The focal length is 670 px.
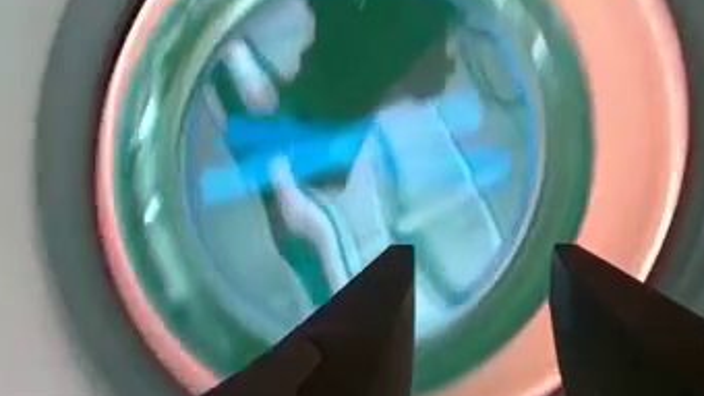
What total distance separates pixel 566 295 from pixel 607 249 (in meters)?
0.101

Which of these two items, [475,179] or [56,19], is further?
[56,19]

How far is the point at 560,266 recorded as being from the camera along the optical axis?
3.83 inches

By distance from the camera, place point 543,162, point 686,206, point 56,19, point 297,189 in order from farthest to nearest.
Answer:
point 56,19, point 297,189, point 543,162, point 686,206

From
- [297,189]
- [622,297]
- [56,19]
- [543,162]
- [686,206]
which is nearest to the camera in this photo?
[622,297]

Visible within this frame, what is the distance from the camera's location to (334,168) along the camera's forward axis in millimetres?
231

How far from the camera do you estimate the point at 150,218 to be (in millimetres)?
240

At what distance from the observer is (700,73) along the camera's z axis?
18.0 cm

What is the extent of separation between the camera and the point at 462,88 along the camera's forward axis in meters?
0.216

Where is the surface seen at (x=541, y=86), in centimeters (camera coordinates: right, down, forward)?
(5.9, -3.5, 20.1)

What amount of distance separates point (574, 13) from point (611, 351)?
0.143 metres

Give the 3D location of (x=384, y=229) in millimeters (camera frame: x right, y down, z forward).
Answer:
(11, 10, 222)

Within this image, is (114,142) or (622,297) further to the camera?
(114,142)

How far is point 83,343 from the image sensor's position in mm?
275

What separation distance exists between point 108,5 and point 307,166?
0.098m

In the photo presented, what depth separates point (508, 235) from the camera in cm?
20.2

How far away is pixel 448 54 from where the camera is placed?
219mm

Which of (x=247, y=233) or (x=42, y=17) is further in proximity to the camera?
(x=42, y=17)

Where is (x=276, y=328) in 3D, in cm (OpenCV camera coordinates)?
(-2.4, 4.2, 22.4)

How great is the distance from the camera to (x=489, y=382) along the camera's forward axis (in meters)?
0.192

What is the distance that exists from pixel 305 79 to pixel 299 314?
0.080 m
